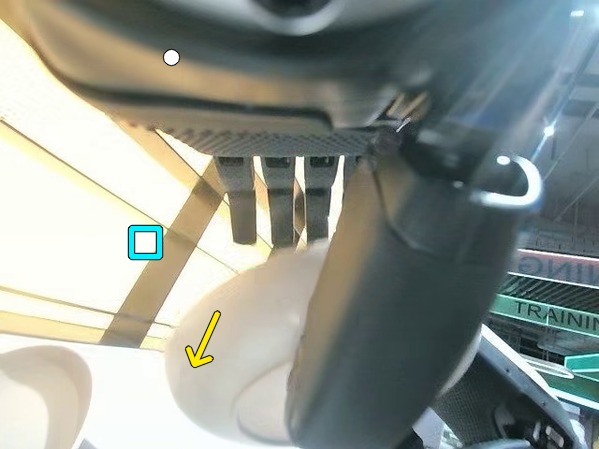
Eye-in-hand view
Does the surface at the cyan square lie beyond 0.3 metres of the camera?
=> yes
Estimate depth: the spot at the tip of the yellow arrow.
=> about 0.111 metres
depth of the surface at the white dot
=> about 0.051 metres
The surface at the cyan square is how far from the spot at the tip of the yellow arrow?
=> about 0.667 metres
